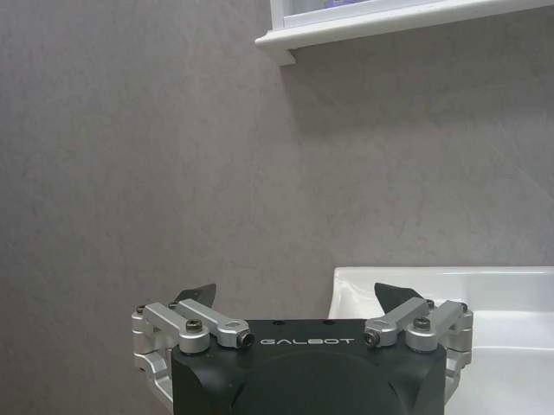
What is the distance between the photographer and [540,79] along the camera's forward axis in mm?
484

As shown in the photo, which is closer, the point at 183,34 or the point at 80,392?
the point at 183,34

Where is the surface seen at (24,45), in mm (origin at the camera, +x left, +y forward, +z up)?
(517, 683, 342)

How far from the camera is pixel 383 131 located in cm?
55.0

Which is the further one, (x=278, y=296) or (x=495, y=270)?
(x=278, y=296)

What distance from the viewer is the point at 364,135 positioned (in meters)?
0.559

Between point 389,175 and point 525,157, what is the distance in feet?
0.658

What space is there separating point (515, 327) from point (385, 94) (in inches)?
16.10

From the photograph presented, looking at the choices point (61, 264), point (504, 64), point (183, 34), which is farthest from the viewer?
point (61, 264)

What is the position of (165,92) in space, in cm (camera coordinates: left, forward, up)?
(20.9, 62.6, 22.2)

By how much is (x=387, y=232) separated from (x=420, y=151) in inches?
5.65

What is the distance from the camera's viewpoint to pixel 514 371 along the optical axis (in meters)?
0.455

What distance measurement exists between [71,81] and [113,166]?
187 millimetres

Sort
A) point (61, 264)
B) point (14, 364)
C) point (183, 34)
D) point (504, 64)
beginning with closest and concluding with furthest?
point (504, 64)
point (183, 34)
point (61, 264)
point (14, 364)

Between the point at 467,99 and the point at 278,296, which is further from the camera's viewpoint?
the point at 278,296

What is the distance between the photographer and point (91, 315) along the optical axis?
790 mm

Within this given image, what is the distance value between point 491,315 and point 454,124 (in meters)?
0.309

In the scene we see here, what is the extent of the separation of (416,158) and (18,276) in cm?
93.3

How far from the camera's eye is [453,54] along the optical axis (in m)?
0.504

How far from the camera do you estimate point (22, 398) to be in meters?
0.903

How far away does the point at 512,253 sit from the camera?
540 millimetres

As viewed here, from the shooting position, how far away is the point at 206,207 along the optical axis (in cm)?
65.9

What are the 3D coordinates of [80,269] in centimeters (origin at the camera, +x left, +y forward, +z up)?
(45.1, 76.8, -13.0)
